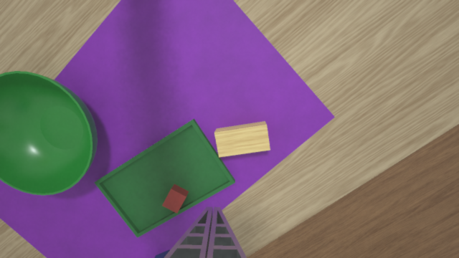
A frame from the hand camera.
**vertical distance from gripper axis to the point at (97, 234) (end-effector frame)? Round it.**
down: 19 cm

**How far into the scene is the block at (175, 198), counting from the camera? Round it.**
39 cm

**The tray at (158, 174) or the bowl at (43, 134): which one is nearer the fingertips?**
the tray

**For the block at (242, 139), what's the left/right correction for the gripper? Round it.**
right: 3 cm

